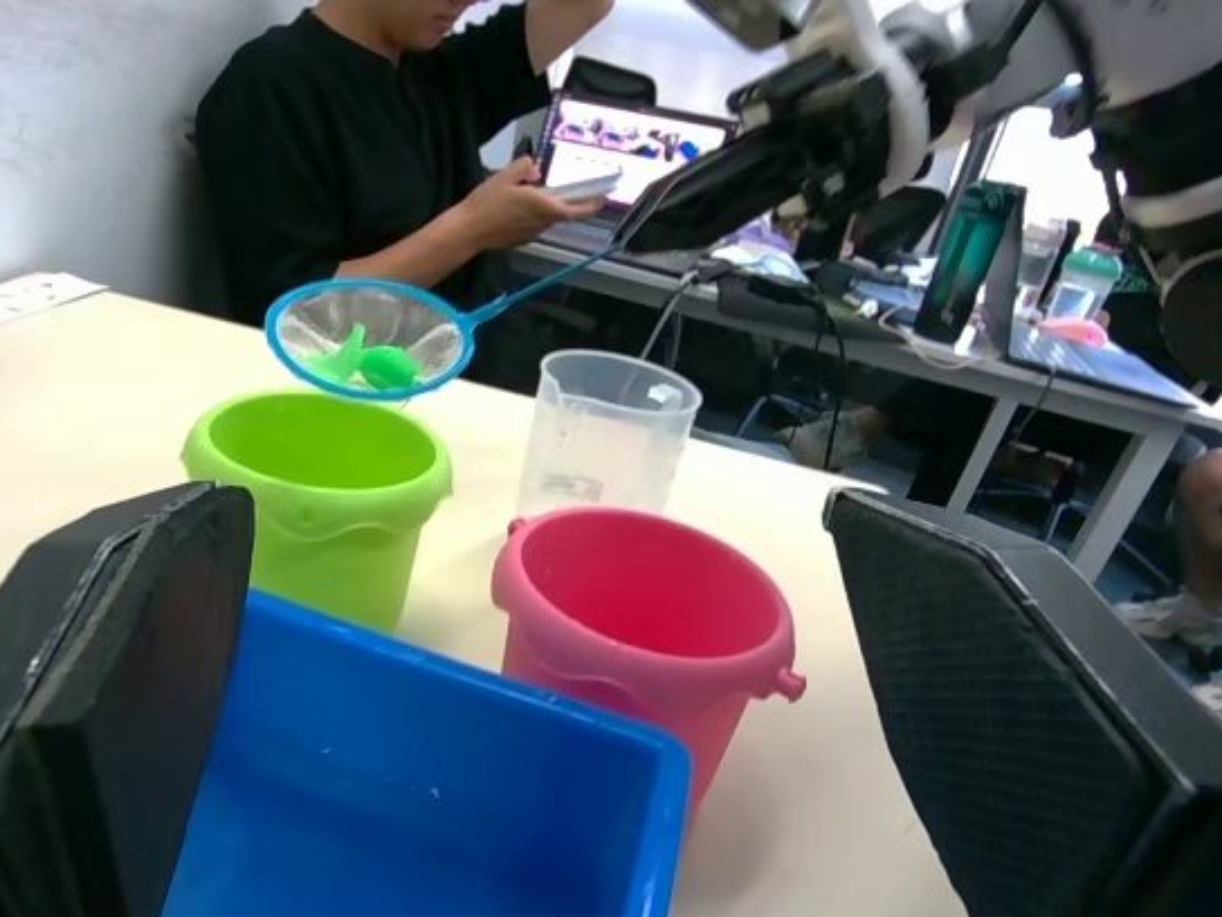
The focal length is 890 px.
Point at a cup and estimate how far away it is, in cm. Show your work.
Pixel: (616, 414)
Endpoints: (533, 428), (681, 455)
Size in the image = sqrt((681 - 533)^2 + (455 - 428)^2) = 150 px
Actual size: about 9.4 cm
Distance = focal length * actual size / size in the image = 890 * 9.4 / 150 = 55.8 cm
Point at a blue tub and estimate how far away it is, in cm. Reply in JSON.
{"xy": [421, 830], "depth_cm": 30.3}
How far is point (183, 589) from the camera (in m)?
0.076
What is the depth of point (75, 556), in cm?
7.1
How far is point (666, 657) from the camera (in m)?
0.298
